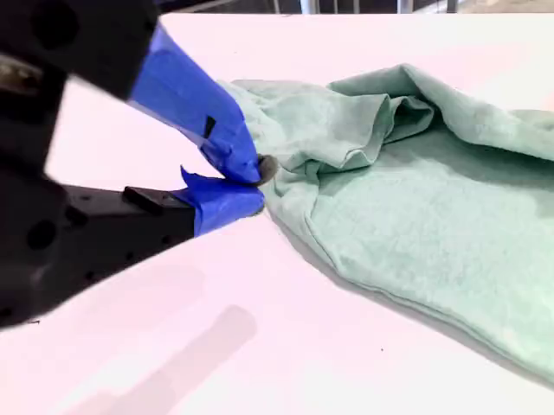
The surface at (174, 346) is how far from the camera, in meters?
0.128

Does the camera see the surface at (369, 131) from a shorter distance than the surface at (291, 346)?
no

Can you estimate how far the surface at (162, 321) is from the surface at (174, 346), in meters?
0.014

